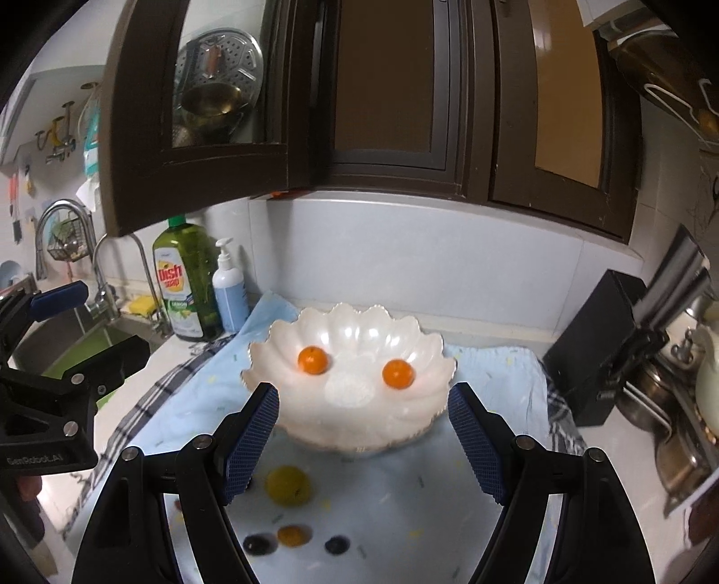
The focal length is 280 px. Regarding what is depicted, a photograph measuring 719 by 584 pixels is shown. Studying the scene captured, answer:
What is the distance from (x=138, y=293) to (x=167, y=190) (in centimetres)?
58.8

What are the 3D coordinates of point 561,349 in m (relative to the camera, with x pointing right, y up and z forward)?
(0.339, -0.069, 0.384)

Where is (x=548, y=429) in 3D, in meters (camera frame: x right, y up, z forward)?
(0.273, -0.178, 0.315)

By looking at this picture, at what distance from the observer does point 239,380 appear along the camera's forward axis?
0.397 m

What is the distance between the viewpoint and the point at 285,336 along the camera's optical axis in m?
0.429

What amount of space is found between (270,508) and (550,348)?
1.674 ft

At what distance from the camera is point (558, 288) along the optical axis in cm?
40.8

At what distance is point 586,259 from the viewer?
36.9cm

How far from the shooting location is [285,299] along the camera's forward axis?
51.3cm

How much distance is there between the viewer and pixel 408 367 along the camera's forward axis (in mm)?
386

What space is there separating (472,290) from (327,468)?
1.157 feet

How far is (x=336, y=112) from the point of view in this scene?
0.466 meters

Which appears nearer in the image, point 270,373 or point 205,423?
point 205,423

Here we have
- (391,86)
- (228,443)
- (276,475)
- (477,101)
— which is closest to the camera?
(228,443)

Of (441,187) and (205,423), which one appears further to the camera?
(441,187)

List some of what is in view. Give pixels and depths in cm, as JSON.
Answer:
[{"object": "light blue cloth", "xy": [404, 507], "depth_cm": 23.9}, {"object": "pump bottle", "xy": [230, 292], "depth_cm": 44.9}, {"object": "black box", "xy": [597, 355], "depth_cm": 27.7}, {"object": "dish soap bottle", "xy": [184, 287], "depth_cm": 41.1}, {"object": "white scalloped bowl", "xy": [355, 422], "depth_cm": 34.0}]

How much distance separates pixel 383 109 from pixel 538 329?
528 mm

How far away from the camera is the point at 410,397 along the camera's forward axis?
0.372m
